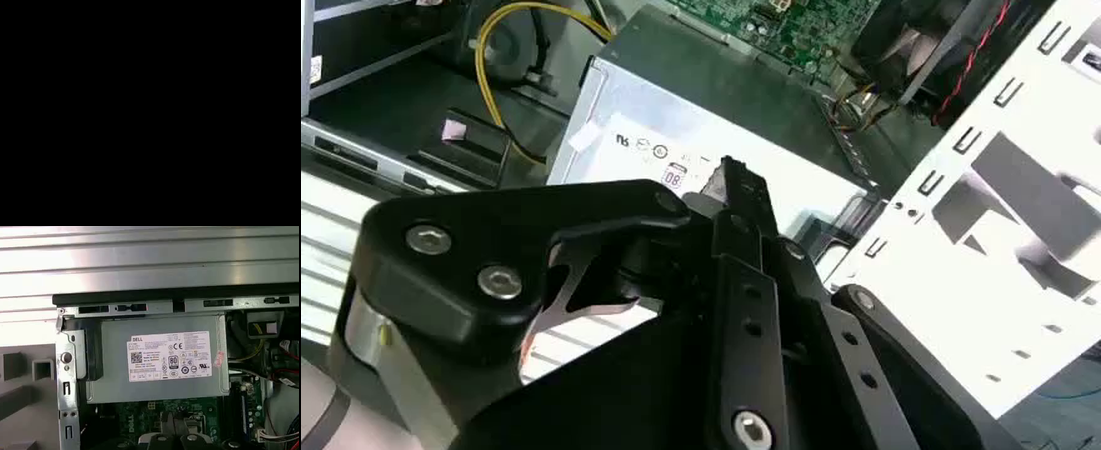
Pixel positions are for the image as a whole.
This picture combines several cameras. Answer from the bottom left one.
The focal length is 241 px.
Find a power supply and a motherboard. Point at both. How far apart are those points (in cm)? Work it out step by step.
Power supply: pixel (158, 357), depth ~ 22.4 cm
Motherboard: pixel (146, 412), depth ~ 36.2 cm
Offset in the image plane ~ 10.1 cm
Depth offset = 36.2 - 22.4 = 13.8 cm
Total distance = sqrt(offset in the image plane**2 + depth offset**2) = sqrt(10.1**2 + 13.8**2) = 17.1 cm
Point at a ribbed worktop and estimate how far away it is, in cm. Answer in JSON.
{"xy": [146, 234], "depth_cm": 38.5}
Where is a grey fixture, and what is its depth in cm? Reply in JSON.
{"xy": [6, 403], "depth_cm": 30.7}
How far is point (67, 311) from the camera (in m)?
0.213
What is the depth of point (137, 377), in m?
0.223
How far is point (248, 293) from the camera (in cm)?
21.6
